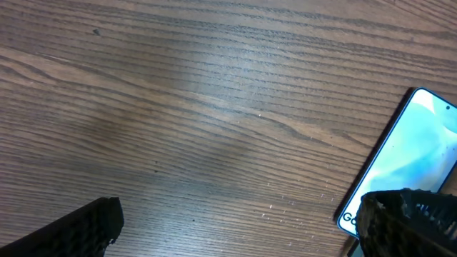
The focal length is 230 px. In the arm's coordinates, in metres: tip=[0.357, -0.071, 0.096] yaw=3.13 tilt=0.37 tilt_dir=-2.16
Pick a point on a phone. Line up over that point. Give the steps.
Phone: at (413, 160)
Spot straight below the gripper: (202, 150)
Gap right in the picture ≈ 0.210 m
Gap up in the picture ≈ -0.019 m
Picture right, in the arm's axes = (cos(yaw), sin(yaw)) = (cos(3.13), sin(3.13)) = (-1.000, 0.012)
Picture up, in the arm's axes = (-sin(yaw), cos(yaw)) = (-0.012, -1.000)
Move = gap right × picture right + gap up × picture up = 0.210 × (-1.000, 0.012) + (-0.019) × (-0.012, -1.000) = (-0.210, 0.022) m
Goal = tip + move = (0.357, -0.071) + (-0.210, 0.022) = (0.147, -0.049) m
Length of the move = √((-0.210)² + 0.022²) = 0.211 m
Lined up before the move (within 0.02 m)? 0.211 ≥ 0.02, so no
